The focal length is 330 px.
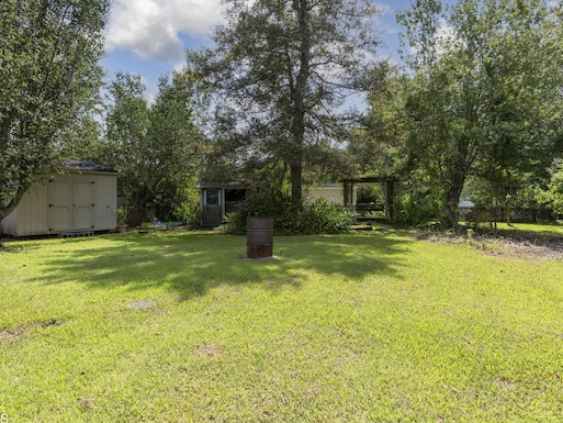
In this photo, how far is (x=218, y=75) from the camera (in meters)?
11.5

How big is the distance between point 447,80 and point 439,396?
1161cm

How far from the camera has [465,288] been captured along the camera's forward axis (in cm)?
496

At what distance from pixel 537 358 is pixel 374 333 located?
1279mm

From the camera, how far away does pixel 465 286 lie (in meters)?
5.08

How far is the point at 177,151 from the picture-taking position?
1556cm

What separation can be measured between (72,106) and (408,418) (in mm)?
10584

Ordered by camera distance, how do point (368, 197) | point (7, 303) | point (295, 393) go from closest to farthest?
point (295, 393), point (7, 303), point (368, 197)

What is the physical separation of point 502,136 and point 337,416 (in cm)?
1340

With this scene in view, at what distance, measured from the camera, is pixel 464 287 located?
5.02 metres

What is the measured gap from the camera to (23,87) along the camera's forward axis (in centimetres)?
776

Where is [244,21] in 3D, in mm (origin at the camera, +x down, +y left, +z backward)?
(-6292, 1253, -10819)

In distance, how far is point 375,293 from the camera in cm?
458

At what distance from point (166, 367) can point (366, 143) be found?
10.8 meters

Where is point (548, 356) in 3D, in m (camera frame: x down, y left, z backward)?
(1.22, -2.23, -2.96)

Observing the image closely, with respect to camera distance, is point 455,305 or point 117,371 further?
point 455,305

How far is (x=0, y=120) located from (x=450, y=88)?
13.2 meters

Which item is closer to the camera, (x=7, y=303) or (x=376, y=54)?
(x=7, y=303)

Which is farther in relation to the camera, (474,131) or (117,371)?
(474,131)

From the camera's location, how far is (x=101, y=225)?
12682 millimetres

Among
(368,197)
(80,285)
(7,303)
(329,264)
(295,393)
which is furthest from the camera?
(368,197)

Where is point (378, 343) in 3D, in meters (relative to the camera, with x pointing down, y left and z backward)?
(1.19, -0.87, -3.10)

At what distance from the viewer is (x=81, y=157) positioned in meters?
10.8
